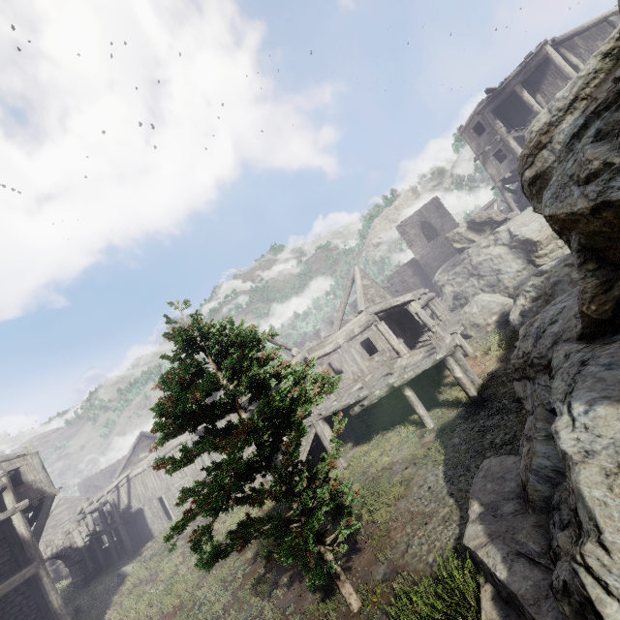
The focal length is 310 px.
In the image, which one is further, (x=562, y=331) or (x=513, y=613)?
(x=562, y=331)

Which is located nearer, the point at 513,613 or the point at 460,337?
the point at 513,613

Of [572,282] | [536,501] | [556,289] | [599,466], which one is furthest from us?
[556,289]

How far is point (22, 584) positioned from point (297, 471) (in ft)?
62.6

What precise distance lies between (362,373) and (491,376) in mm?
5981

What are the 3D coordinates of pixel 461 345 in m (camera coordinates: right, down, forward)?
(9.06, 2.11, 18.52)

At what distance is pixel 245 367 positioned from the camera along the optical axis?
733 centimetres

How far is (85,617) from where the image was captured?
17453mm

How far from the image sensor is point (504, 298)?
67.6ft

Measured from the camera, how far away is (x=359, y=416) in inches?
663

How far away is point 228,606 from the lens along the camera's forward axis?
10297mm

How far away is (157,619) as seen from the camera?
12.6m

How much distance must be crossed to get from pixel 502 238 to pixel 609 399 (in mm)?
21268

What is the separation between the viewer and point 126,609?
599 inches

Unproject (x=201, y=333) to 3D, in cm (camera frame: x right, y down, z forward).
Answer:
(-260, 57, 740)

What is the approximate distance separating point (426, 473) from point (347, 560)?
357cm

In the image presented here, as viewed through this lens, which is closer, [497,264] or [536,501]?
[536,501]

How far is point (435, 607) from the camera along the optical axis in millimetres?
5484

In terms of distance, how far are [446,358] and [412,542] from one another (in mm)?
6726

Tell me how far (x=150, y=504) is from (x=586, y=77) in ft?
112

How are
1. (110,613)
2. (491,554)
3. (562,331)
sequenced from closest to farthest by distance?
(491,554)
(562,331)
(110,613)

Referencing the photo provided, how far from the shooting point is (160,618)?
493 inches

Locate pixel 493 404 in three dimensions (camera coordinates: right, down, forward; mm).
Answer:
(6833, 3516, 11539)
